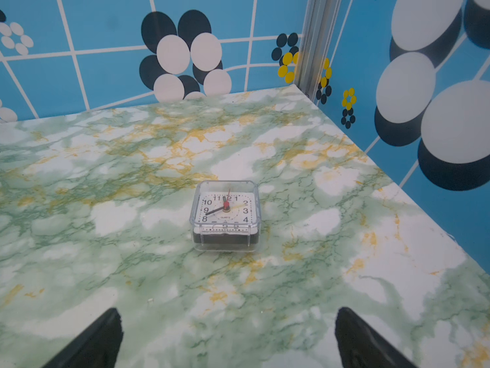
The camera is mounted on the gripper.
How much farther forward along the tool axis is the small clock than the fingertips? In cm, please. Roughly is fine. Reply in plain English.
Something like 11 cm.
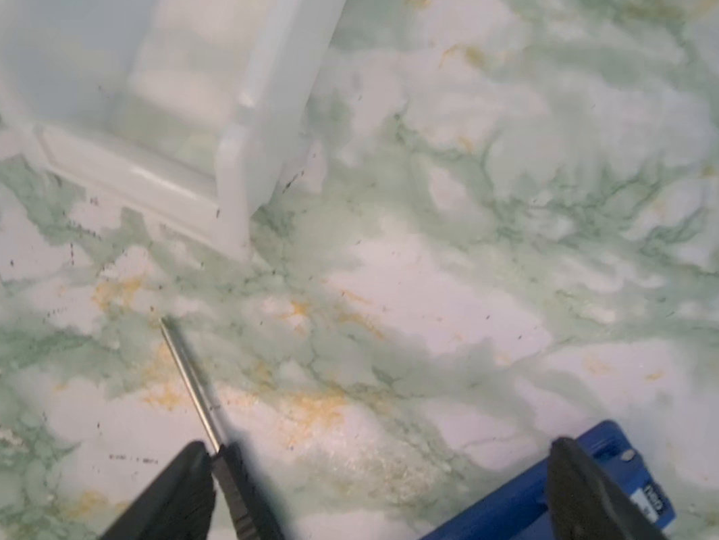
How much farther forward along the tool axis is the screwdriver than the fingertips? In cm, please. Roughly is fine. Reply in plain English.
Something like 7 cm.
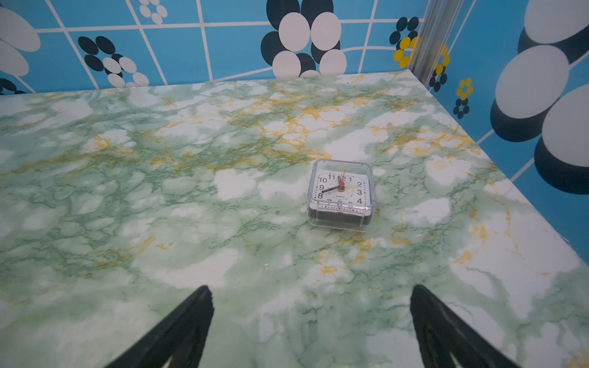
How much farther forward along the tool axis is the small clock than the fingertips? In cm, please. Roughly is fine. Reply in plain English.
Something like 10 cm.
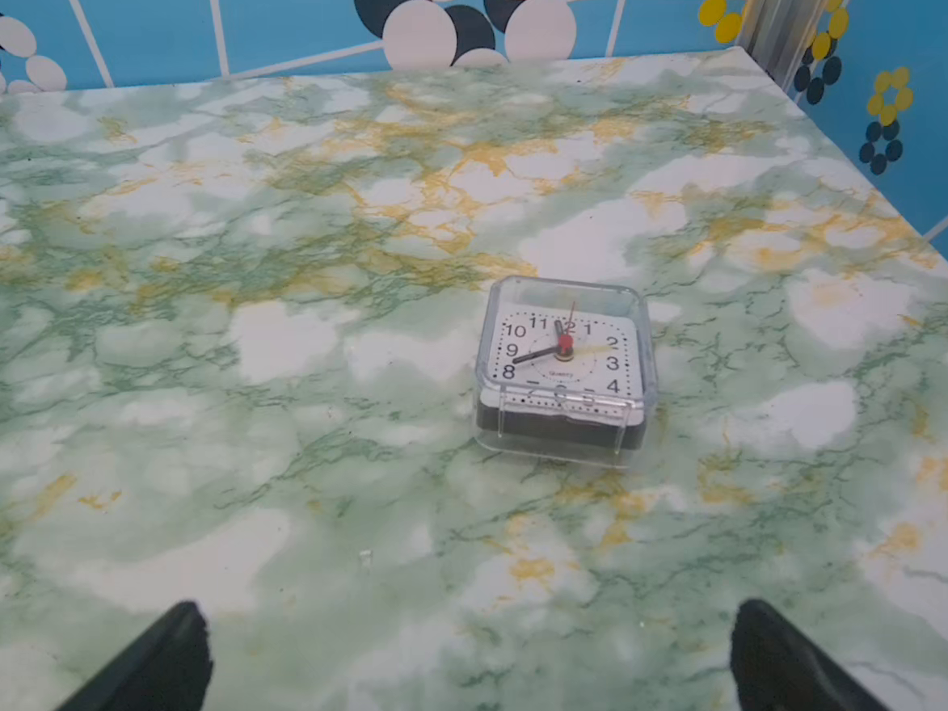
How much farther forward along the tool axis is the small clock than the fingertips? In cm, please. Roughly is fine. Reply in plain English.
Something like 10 cm.
